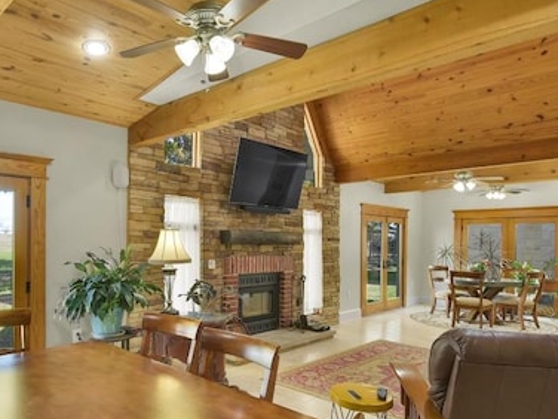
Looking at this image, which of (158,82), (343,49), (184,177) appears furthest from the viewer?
(184,177)

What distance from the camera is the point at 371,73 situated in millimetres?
2933

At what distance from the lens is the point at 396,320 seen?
25.8ft

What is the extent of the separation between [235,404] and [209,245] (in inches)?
151

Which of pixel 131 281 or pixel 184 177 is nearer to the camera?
pixel 131 281

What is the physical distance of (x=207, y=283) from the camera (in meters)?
4.83

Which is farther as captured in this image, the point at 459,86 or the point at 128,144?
the point at 459,86

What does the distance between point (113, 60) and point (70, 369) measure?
2497mm

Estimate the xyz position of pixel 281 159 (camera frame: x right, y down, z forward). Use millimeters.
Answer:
(-8, -651, 5899)

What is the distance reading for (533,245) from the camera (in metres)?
9.02

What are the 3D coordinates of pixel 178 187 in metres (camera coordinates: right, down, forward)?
(-1.17, -0.24, 4.88)

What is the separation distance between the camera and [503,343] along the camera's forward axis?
1972mm

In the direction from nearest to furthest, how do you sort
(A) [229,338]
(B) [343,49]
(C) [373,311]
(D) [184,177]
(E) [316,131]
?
(A) [229,338]
(B) [343,49]
(D) [184,177]
(E) [316,131]
(C) [373,311]

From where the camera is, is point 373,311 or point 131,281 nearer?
point 131,281

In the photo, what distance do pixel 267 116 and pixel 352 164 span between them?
1825mm

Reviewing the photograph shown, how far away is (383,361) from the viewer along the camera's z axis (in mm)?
5069

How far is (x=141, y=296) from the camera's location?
3741mm

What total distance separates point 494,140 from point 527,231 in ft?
13.4

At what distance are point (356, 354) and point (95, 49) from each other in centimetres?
435

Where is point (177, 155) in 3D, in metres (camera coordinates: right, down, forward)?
(-1.22, -0.63, 5.02)

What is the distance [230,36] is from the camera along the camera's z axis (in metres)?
2.24

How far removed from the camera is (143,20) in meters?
2.98

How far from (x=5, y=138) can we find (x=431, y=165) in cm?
532
